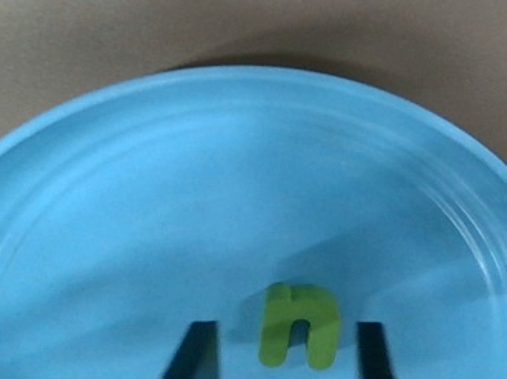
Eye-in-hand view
Measured from the fingertips, the blue plate seen at (142,210) is six centimetres away.
